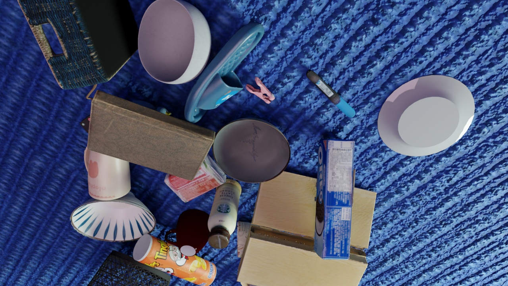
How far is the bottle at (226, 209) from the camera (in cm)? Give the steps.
Opposite edges: (232, 179), (215, 248)
True span ≈ 14.6 cm
Span in the image = sqrt((232 - 215)^2 + (248 - 179)^2) = 71 px
Focal length ≈ 360 px
Depth = focal length * true span / span in the image = 360 * 14.6 / 71 = 74.0 cm
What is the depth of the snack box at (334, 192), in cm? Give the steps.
Opposite edges: (337, 139), (331, 259)
True span ≈ 23.0 cm
Span in the image = sqrt((337 - 331)^2 + (259 - 139)^2) = 120 px
Depth = focal length * true span / span in the image = 360 * 23.0 / 120 = 69.0 cm
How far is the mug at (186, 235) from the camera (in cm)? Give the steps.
Opposite edges: (208, 214), (180, 251)
True span ≈ 10.7 cm
Span in the image = sqrt((208 - 180)^2 + (251 - 214)^2) = 46 px
Depth = focal length * true span / span in the image = 360 * 10.7 / 46 = 83.7 cm
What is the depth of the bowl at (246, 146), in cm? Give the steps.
Opposite edges: (212, 150), (290, 150)
True span ≈ 15.3 cm
Span in the image = 290 - 212 = 78 px
Depth = focal length * true span / span in the image = 360 * 15.3 / 78 = 70.6 cm
